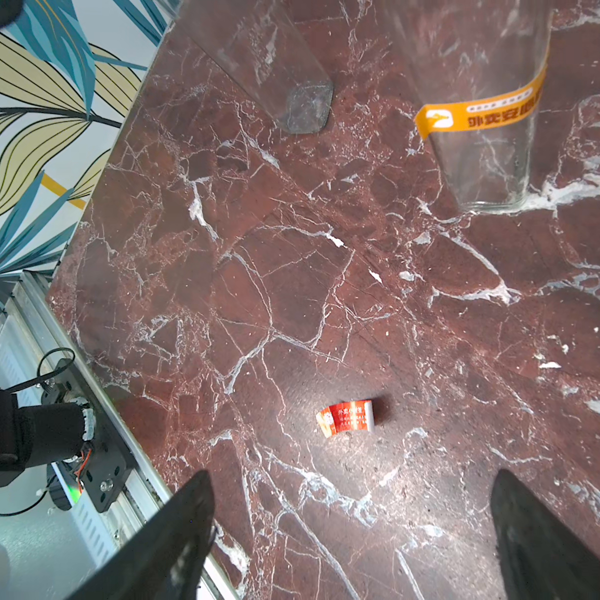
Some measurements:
Operator: For the TCP to reach the label near (496, 111), what translation is needed in the TCP frame in cm? Answer in a sentence.
Robot: Shift 6.4 centimeters to the right, 8.9 centimeters up and 10.7 centimeters forward.
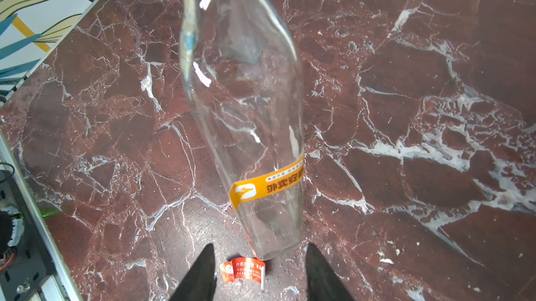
Operator: For the TCP to reach the label near (242, 268), what translation is needed in the TCP frame in cm? Answer in a sentence.
Robot: Shift 2.0 centimeters to the left, 14.7 centimeters down and 8.8 centimeters forward.
